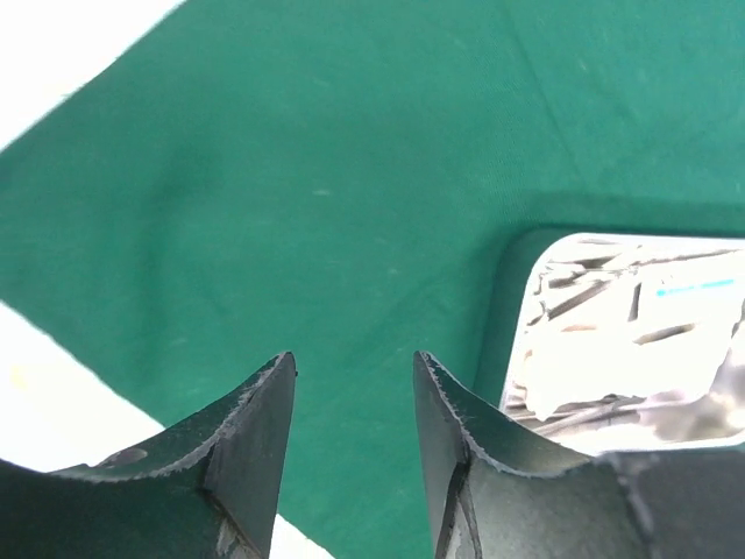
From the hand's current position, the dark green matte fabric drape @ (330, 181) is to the left.
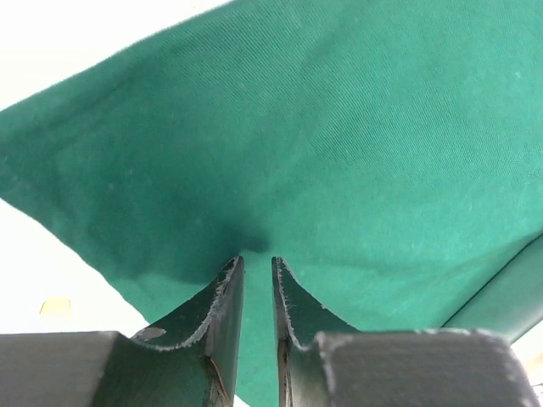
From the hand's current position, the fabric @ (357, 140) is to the right.
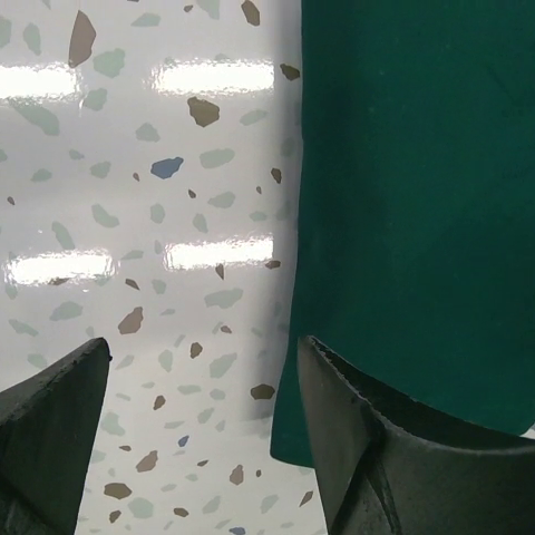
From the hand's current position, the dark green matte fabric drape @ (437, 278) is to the right.
